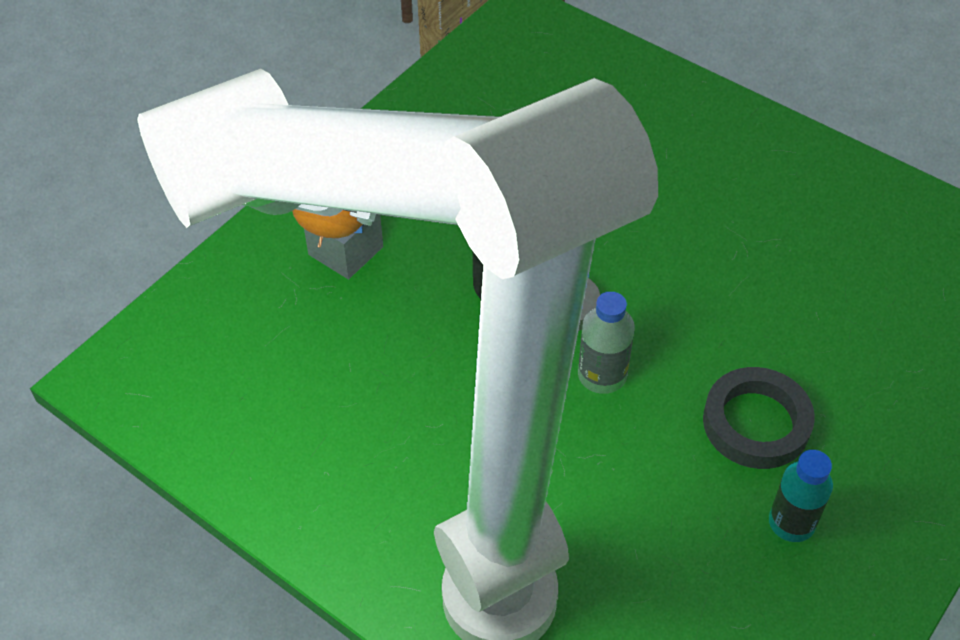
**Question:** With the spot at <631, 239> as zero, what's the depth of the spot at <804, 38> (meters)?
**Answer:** 1.63 metres farther.

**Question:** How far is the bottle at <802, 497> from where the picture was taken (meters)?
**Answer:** I'd say 1.19 metres.

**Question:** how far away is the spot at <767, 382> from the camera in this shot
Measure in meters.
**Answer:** Approximately 1.34 metres.

